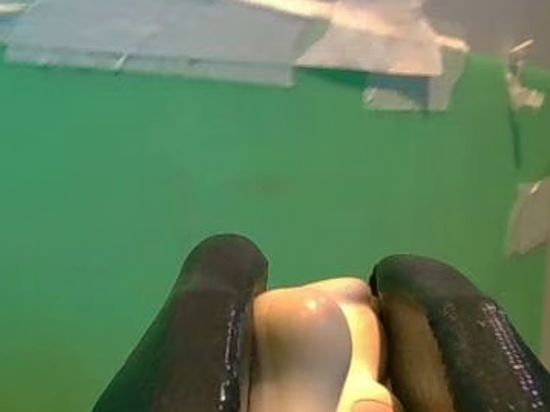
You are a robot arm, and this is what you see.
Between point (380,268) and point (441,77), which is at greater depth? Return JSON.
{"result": "point (441,77)"}
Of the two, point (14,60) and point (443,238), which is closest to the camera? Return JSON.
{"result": "point (14,60)"}
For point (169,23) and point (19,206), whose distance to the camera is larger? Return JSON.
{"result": "point (169,23)"}
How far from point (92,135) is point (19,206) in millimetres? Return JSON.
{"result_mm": 29}
